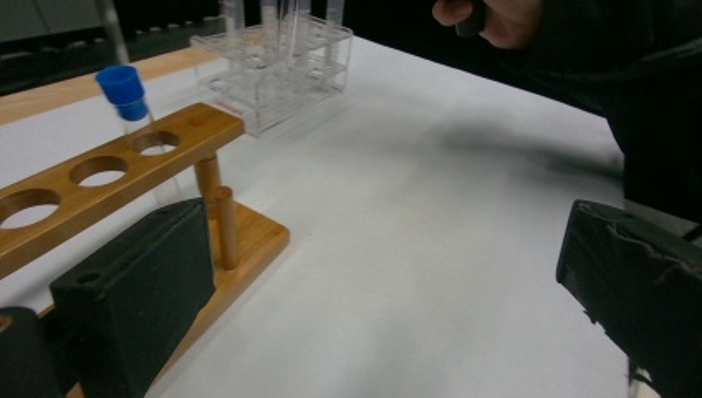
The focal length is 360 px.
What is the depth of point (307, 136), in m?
0.360
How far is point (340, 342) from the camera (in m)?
0.202
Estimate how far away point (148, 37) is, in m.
2.126
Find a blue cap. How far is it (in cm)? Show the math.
Location: (118, 78)
Edges: (110, 100), (140, 83)
Size in the image = √((140 - 110)² + (100 - 83)²) = 34 px
Physical size ≈ 1.4 cm
Distance = focal length · physical size / size in the image = 360 · 1.4 / 34 = 14.8 cm
